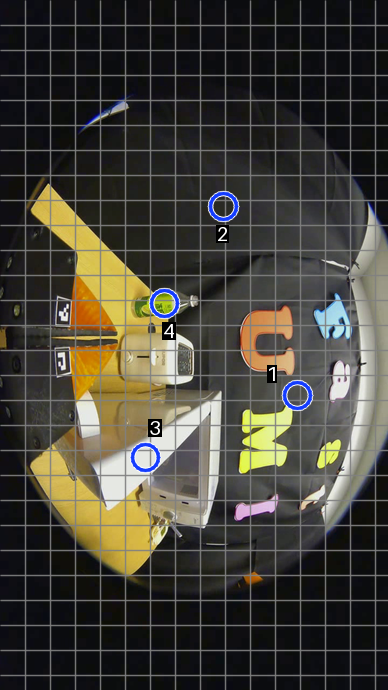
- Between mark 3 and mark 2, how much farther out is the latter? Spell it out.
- thirty-four centimetres
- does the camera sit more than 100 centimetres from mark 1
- no
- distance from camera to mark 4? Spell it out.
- forty centimetres
